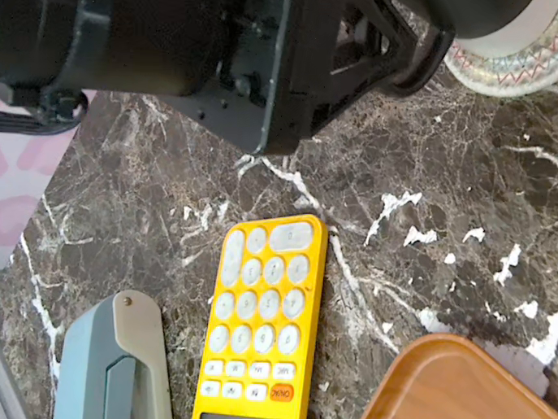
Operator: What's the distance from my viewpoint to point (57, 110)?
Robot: Approximately 6.6 inches.
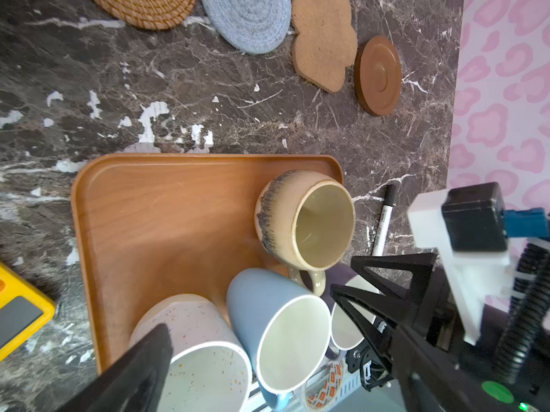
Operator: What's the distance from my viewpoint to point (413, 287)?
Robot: Approximately 8.3 inches.
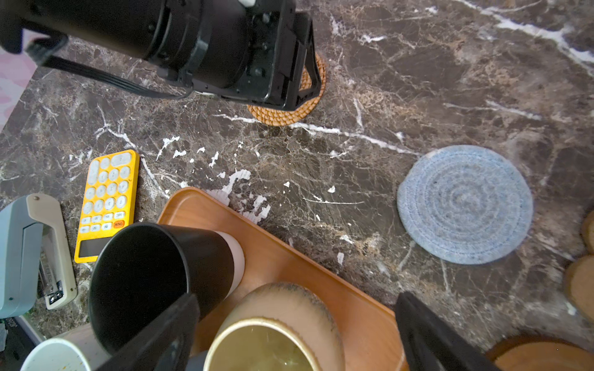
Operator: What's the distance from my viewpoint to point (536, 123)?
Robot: Approximately 7.8 inches.
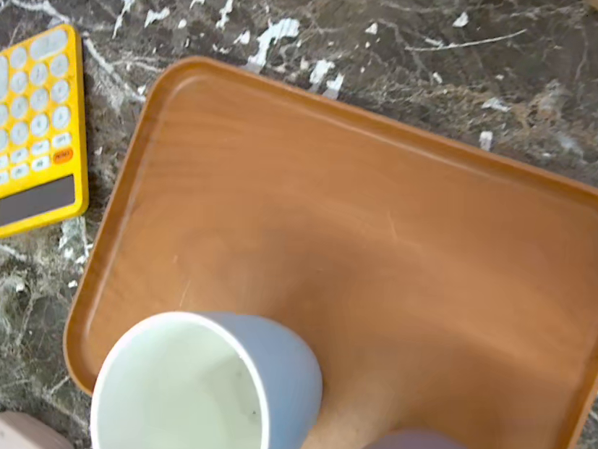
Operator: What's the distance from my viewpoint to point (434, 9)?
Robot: Approximately 11.4 inches.
